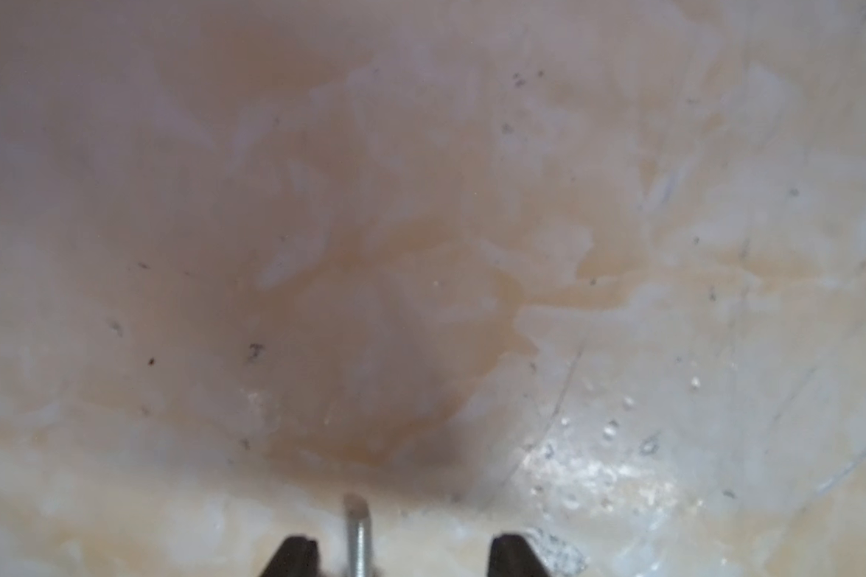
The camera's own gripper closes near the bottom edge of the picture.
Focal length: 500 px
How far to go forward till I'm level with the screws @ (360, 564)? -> About 0.017 m.
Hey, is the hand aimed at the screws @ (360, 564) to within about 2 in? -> Yes.
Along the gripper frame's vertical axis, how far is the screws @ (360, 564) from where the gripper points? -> 0.023 m down.
